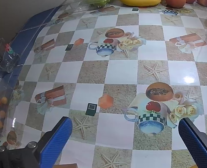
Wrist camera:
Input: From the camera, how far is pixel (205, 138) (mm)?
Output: 62
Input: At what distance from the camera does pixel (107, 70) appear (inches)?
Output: 11.1
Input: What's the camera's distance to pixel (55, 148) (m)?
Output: 0.082
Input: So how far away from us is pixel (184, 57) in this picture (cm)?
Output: 24.3
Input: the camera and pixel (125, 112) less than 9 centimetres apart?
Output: No
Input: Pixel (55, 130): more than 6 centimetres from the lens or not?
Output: Yes
